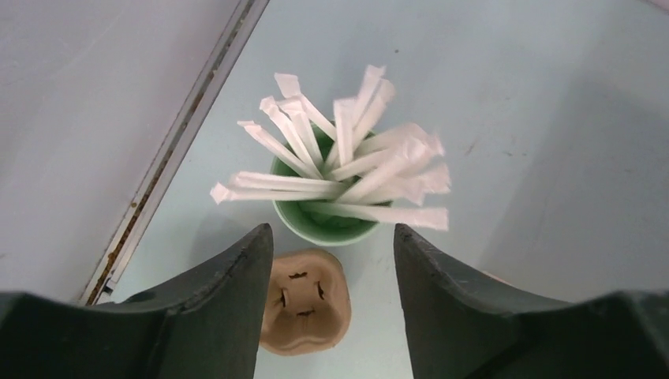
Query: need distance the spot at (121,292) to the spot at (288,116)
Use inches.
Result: Straight-line distance, the spot at (121,292) to the spot at (288,116): 14.4 in.
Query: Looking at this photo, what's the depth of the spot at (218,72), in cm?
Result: Measured from the camera, the spot at (218,72) is 46.8 cm away.
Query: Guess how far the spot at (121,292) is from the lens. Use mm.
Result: In this image, the depth of the spot at (121,292) is roughly 438 mm.
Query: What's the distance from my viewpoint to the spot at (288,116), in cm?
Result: The range from the camera to the spot at (288,116) is 24.1 cm.
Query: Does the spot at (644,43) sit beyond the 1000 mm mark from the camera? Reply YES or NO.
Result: NO
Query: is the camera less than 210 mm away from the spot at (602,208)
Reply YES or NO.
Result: NO
